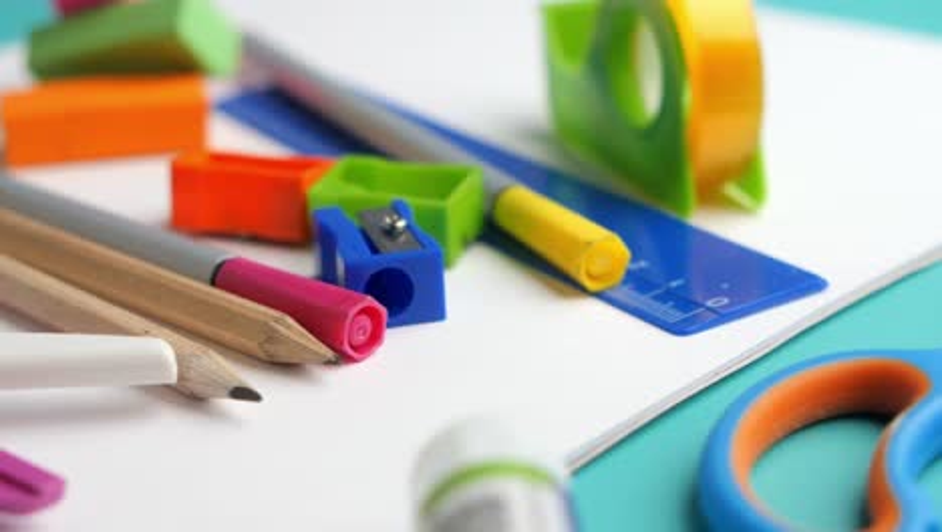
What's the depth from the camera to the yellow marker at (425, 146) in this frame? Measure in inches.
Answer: 15.5
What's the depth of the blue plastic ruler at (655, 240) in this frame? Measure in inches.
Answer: 14.5
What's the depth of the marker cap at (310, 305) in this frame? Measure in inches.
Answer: 12.9
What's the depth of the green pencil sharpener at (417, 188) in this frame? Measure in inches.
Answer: 14.7
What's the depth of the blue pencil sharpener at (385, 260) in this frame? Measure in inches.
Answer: 13.3
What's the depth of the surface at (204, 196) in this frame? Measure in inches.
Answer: 14.7
